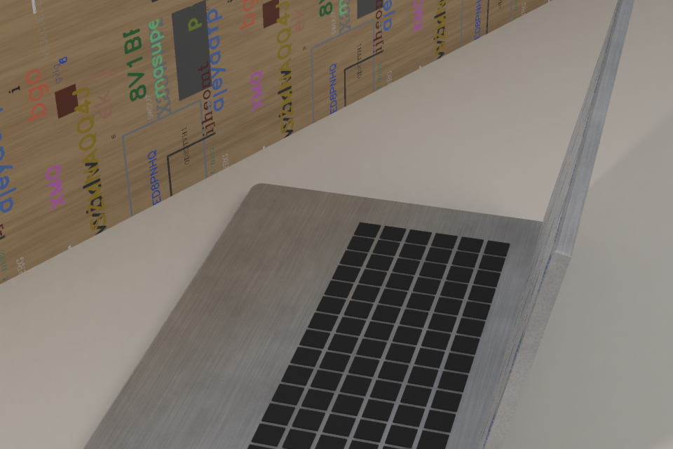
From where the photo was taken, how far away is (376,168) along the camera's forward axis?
107.6cm

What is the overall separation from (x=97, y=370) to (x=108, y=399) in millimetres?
31

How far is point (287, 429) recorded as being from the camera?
0.80 metres

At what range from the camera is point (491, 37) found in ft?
4.19

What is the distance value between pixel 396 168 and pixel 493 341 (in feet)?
0.81

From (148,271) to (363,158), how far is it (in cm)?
22.1

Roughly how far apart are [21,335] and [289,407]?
20.4 cm

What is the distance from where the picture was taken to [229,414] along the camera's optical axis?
0.81 meters

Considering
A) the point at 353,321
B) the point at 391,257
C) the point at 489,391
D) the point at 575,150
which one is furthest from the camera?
the point at 391,257

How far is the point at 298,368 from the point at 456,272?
0.486ft

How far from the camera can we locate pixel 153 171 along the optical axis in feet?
3.35

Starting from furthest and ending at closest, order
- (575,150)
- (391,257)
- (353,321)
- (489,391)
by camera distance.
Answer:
(391,257) > (353,321) > (489,391) > (575,150)

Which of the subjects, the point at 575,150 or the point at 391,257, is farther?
the point at 391,257

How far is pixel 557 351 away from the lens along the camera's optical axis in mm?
876

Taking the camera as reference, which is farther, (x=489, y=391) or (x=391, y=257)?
(x=391, y=257)

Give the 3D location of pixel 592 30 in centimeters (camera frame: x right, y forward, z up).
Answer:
(24.5, 128.6, 18.5)

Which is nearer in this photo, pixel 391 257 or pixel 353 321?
pixel 353 321

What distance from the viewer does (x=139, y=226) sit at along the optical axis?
3.311ft

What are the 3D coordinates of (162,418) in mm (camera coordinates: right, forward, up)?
(-105, 809, -116)

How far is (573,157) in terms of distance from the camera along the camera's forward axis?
730 millimetres

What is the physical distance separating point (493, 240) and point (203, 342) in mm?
229

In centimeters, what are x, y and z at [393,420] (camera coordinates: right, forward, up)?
(3.4, 80.3, -11.7)

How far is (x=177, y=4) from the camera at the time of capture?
38.39 inches
